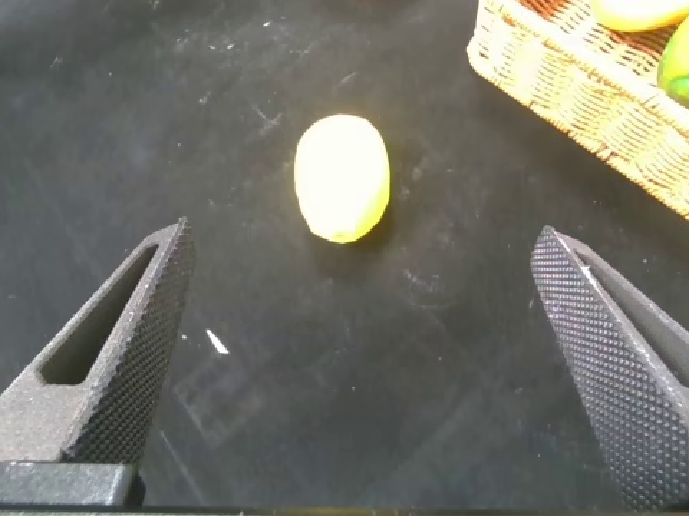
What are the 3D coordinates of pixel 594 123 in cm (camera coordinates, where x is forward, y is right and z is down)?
(29.4, 15.5, -8.3)

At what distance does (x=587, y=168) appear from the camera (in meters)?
0.31

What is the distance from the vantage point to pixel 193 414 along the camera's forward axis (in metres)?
0.30

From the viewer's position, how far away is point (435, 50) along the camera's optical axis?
0.35m

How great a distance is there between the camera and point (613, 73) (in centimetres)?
25.3

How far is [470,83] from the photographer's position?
13.40 inches

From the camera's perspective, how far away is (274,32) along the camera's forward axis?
384 millimetres

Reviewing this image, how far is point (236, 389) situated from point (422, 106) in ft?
0.78

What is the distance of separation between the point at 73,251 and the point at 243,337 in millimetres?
159

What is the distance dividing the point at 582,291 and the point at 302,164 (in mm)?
214

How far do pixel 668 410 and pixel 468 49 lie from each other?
0.32m

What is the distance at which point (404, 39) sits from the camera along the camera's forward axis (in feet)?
1.19

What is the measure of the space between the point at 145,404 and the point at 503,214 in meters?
0.27

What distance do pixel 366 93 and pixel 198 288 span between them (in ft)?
0.62

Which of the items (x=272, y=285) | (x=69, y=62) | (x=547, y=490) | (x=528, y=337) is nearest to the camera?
(x=547, y=490)

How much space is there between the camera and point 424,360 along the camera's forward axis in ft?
0.94

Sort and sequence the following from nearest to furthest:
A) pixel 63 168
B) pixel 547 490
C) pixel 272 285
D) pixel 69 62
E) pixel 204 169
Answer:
pixel 547 490 < pixel 272 285 < pixel 204 169 < pixel 63 168 < pixel 69 62

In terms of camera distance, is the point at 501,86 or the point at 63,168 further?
the point at 63,168

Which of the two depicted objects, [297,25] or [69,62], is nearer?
[297,25]

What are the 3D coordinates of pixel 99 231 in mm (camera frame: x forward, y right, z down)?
(353, -189, -20)

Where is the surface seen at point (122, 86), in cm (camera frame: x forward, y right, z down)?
(39.3, -19.0, -14.7)

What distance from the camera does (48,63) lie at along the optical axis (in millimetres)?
416

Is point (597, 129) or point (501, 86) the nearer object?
point (597, 129)
